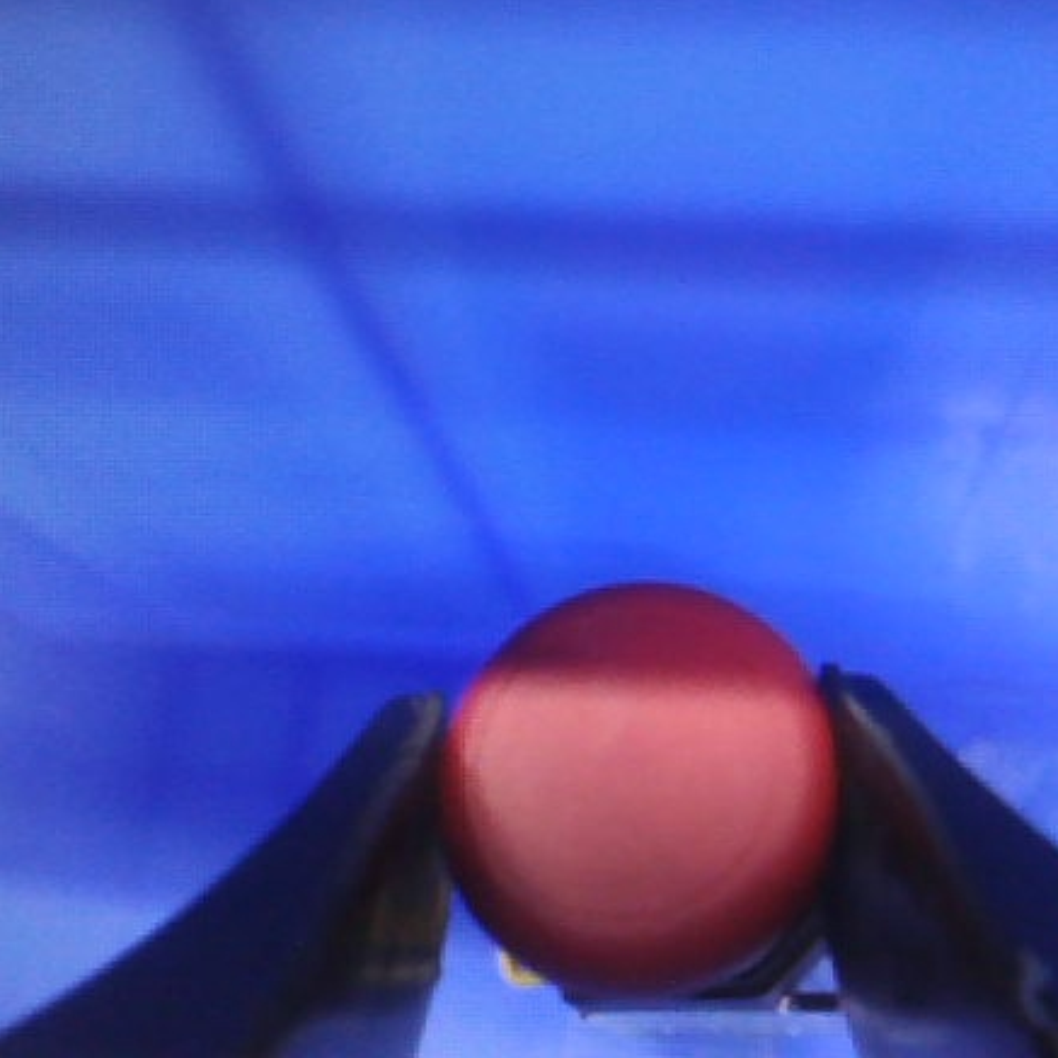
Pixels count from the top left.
Quick check: the red button at [642, 780] wider than 2 cm? yes
